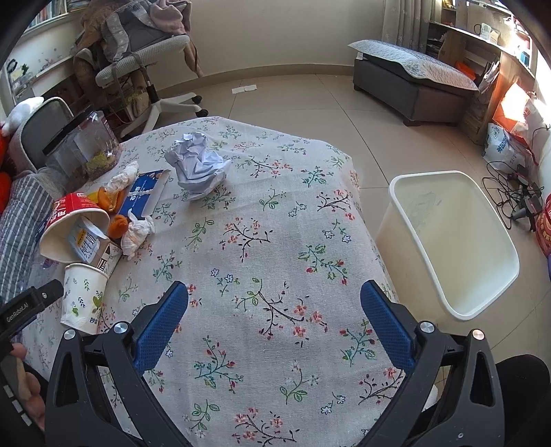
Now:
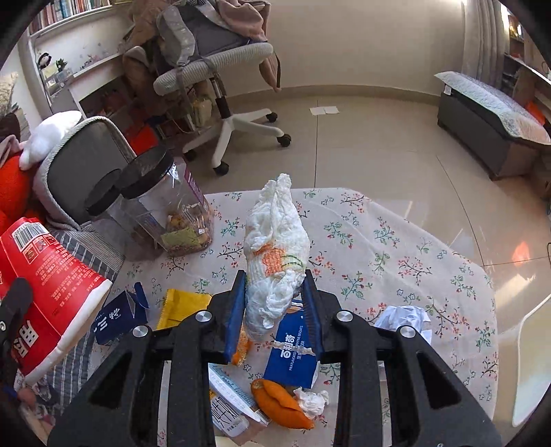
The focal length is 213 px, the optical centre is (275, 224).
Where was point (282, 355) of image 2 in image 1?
[131, 199]
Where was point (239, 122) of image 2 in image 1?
[165, 104]
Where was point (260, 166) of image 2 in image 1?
hidden
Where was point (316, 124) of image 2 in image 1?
[233, 100]
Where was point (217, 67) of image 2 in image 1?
[142, 59]
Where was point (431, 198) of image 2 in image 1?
[329, 139]
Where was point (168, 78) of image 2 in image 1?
[106, 71]
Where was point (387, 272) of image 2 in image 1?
[220, 150]
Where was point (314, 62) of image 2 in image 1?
[238, 49]
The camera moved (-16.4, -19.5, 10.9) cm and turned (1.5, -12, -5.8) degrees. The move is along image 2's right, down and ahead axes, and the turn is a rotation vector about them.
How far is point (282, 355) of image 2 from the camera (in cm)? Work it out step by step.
Match in image 1: (131, 199)
Lens distortion: too large to triangulate
Depth ≈ 20.3 cm
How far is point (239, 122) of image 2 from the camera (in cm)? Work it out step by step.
Match in image 1: (165, 104)
Lens distortion: too large to triangulate
Depth ≈ 94.9 cm
